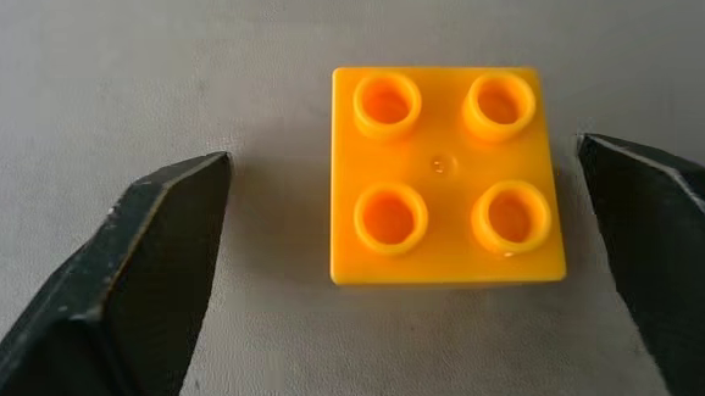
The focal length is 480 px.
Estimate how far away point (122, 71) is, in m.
0.11
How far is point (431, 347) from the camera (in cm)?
9.1
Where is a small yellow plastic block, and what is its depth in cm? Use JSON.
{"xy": [444, 200], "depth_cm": 7.9}
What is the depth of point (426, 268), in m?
0.07
